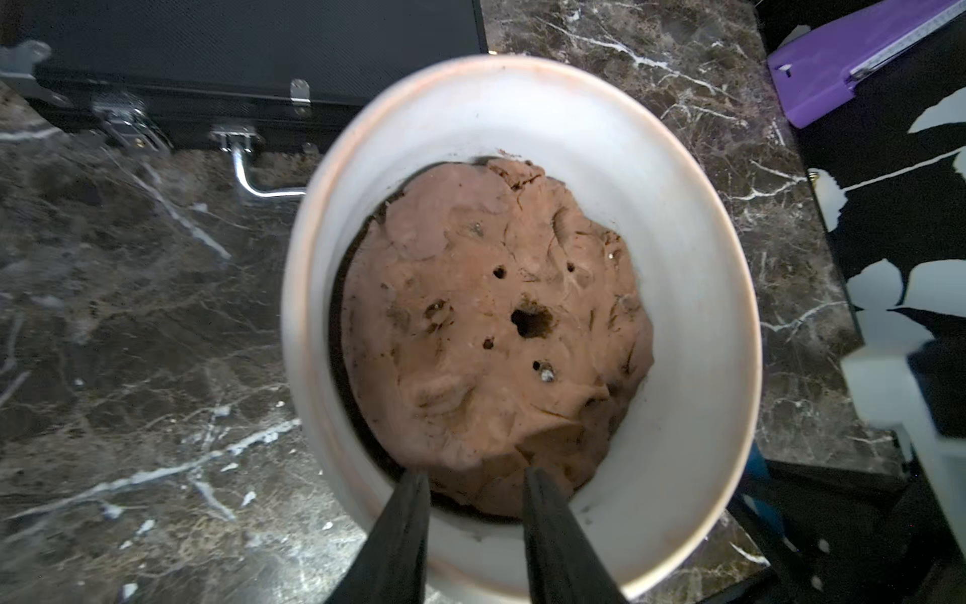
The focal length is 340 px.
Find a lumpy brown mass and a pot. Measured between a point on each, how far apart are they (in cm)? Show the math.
Lumpy brown mass: pixel (498, 357), depth ≈ 17.2 cm
Pot: pixel (525, 107), depth ≈ 16.6 cm
Difference across the image ≈ 11.6 cm
Depth difference = 17.2 − 16.6 = 0.6 cm
Distance = √(difference across the image² + depth difference²) = √(11.6² + 0.6²) = 11.6 cm
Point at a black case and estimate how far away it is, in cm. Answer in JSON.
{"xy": [283, 68], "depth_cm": 23.0}
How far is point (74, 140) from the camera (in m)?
0.234
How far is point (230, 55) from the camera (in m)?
0.220
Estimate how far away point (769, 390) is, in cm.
39.6
